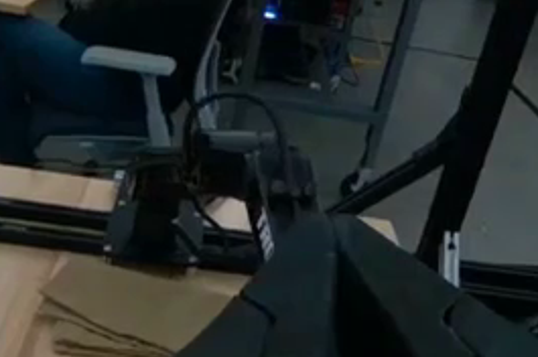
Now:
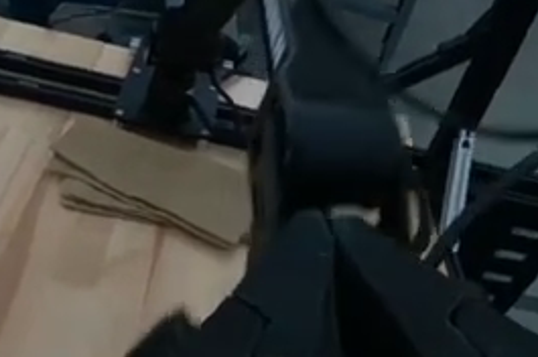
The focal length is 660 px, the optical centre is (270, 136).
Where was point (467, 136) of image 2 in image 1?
[452, 238]
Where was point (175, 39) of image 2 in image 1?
[157, 173]
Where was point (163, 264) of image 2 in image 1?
out of view
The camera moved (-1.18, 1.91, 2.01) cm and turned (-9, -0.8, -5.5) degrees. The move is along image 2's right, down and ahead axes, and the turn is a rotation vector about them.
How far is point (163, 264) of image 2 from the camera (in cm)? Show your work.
In image 1: out of view, so can't triangulate
Depth by eye ≈ 66.6 cm
